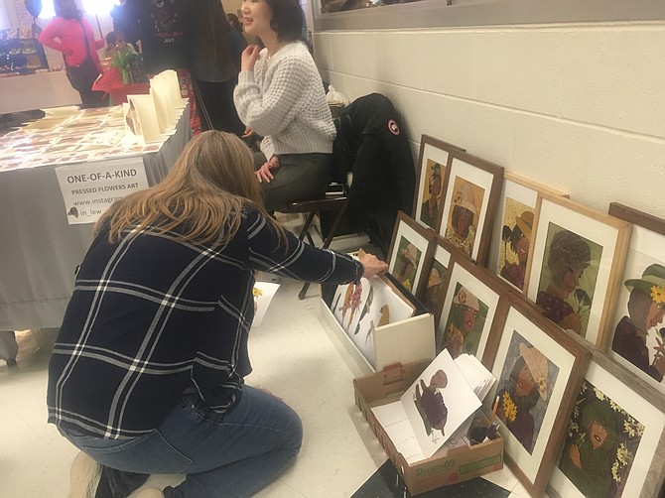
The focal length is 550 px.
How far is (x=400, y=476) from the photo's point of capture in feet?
4.88

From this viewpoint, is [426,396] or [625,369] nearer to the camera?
[625,369]

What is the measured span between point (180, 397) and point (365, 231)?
1.71 m

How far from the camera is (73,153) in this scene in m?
2.07

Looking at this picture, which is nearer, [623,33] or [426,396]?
[623,33]

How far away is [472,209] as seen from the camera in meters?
1.79

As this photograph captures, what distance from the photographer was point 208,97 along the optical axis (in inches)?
144

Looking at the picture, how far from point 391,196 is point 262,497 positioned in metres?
1.34

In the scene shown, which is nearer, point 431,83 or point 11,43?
point 431,83

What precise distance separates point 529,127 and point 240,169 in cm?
79

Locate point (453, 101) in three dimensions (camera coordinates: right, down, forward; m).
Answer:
(0.41, -0.50, 1.87)

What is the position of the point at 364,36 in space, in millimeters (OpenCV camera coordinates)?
(153, -1007, 2613)

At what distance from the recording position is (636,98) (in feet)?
3.81

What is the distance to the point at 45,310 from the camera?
2111 millimetres

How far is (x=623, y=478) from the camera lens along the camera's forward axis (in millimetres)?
1179

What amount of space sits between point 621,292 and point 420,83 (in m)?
1.14

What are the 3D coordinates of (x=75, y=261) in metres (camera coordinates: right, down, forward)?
(-0.97, 0.05, 2.08)

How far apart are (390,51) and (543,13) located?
1.03 meters

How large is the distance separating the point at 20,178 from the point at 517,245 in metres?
1.68

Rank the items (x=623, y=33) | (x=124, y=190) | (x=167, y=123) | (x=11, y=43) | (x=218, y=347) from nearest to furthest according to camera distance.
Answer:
1. (x=623, y=33)
2. (x=218, y=347)
3. (x=124, y=190)
4. (x=167, y=123)
5. (x=11, y=43)

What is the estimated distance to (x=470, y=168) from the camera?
179cm

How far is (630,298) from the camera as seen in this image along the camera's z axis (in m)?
1.25

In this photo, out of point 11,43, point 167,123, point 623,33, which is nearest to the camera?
point 623,33
